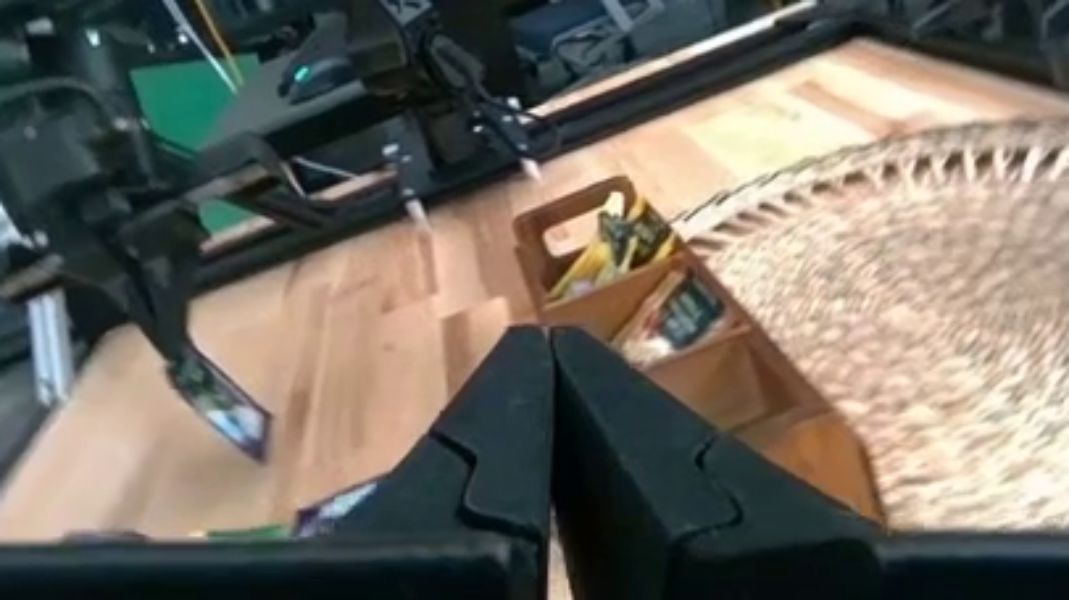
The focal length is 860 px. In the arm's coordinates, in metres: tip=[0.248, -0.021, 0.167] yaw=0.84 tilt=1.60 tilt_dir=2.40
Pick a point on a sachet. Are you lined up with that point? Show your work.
Sachet: at (225, 417)
Going straight down, the gripper lands: below the picture
Error right in the picture ≈ -0.219 m
Error up in the picture ≈ 0.312 m
Picture right, in the arm's axes = (cos(yaw), sin(yaw)) = (cos(0.84), sin(0.84)) = (0.667, 0.745)
Picture up, in the arm's axes = (-sin(yaw), cos(yaw)) = (-0.745, 0.667)
Move = error right × picture right + error up × picture up = -0.219 × (0.667, 0.745) + 0.312 × (-0.745, 0.667) = (-0.379, 0.045) m
Goal = tip + move = (0.248, -0.021) + (-0.379, 0.045) = (-0.131, 0.024) m
Length of the move = √((-0.379)² + 0.045²) = 0.382 m
Lined up (within 0.02 m)? 0.382 ≥ 0.02, so no
